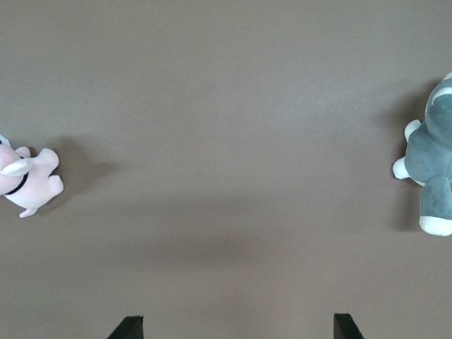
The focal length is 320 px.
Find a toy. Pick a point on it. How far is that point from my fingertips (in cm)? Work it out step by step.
Where the fingertips would meet: pixel (238, 319), depth ≈ 16.4 cm
Toy: pixel (21, 177), depth ≈ 55.7 cm
Ahead = object depth − fingertip depth = 55.7 − 16.4 = 39.3 cm
Right of the fingertips ≈ -40.5 cm
Down from the fingertips ≈ -10.2 cm
Distance = √(ahead² + right² + down²) = √(39.3² + (-40.5)² + (-10.2)²) = 57.3 cm
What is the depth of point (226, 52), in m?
0.602
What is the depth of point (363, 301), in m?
0.679
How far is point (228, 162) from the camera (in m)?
0.640
